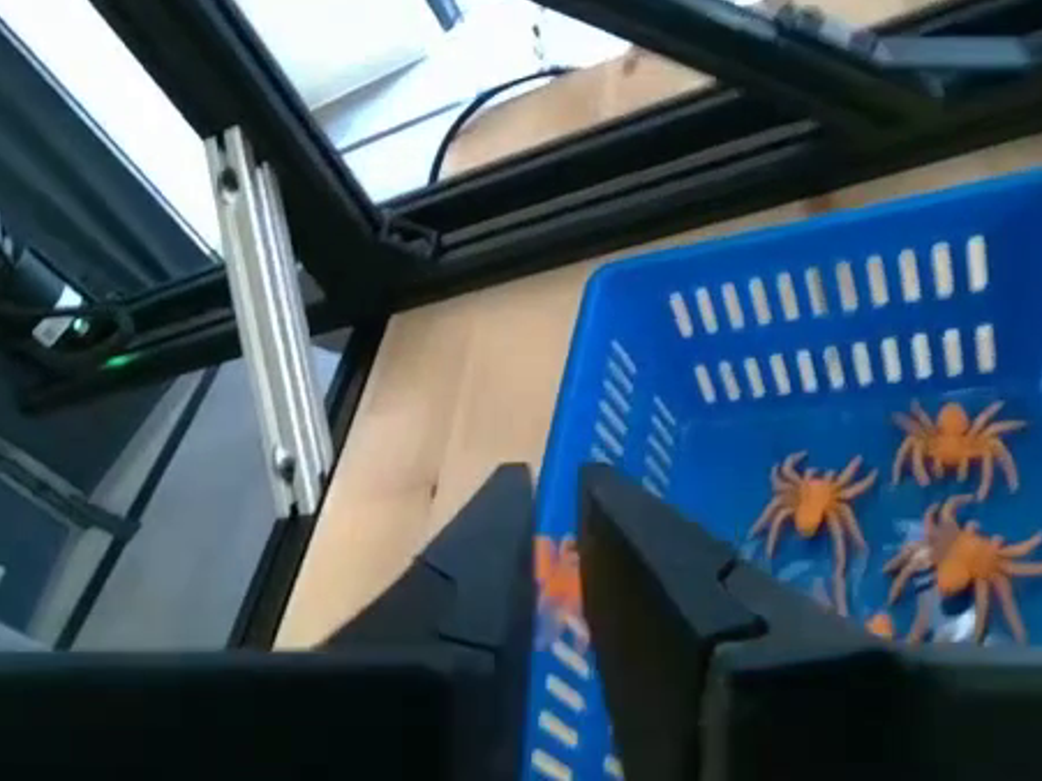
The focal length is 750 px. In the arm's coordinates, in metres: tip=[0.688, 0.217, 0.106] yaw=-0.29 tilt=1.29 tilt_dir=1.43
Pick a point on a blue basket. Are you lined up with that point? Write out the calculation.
Blue basket: pixel (962, 294)
Spot straight below the gripper: (738, 753)
Error right in the picture ≈ 0.084 m
Error up in the picture ≈ 0.078 m
Picture right, in the arm's axes = (cos(yaw), sin(yaw)) = (cos(-0.29), sin(-0.29)) = (0.958, -0.286)
Picture up, in the arm's axes = (-sin(yaw), cos(yaw)) = (0.286, 0.958)
Move = error right · picture right + error up · picture up = 0.084 · (0.958, -0.286) + 0.078 · (0.286, 0.958) = (0.103, 0.051) m
Goal = tip + move = (0.688, 0.217) + (0.103, 0.051) = (0.791, 0.268) m
Distance to move = √(0.103² + 0.051²) = 0.115 m
Lined up (within 0.02 m)? 0.115 ≥ 0.02, so no
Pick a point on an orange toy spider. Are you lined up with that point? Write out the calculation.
Orange toy spider: pixel (946, 442)
Spot straight below the gripper: (738, 753)
Error right in the picture ≈ 0.069 m
Error up in the picture ≈ 0.057 m
Picture right, in the arm's axes = (cos(yaw), sin(yaw)) = (cos(-0.29), sin(-0.29)) = (0.958, -0.286)
Picture up, in the arm's axes = (-sin(yaw), cos(yaw)) = (0.286, 0.958)
Move = error right · picture right + error up · picture up = 0.069 · (0.958, -0.286) + 0.057 · (0.286, 0.958) = (0.082, 0.035) m
Goal = tip + move = (0.688, 0.217) + (0.082, 0.035) = (0.770, 0.252) m
Distance to move = √(0.082² + 0.035²) = 0.089 m
Lined up (within 0.02 m)? 0.089 ≥ 0.02, so no
